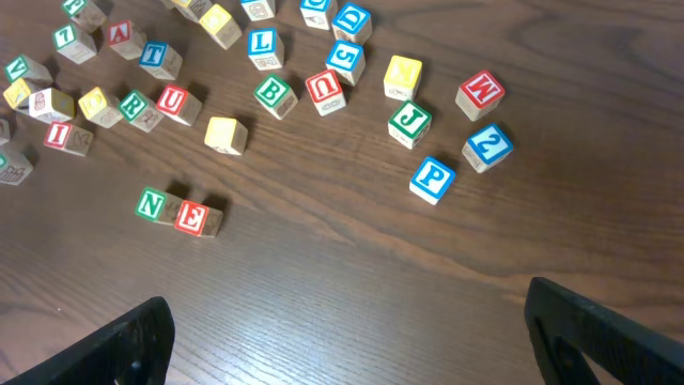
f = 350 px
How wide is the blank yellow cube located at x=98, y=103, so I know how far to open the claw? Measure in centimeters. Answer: 3.8
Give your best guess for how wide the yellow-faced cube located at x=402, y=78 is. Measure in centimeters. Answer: 3.1
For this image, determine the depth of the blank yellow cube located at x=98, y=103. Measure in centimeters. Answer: 39.2
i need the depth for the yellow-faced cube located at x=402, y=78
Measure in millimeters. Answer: 333
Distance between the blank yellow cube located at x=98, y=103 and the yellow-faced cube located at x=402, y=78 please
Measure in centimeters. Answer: 34.0
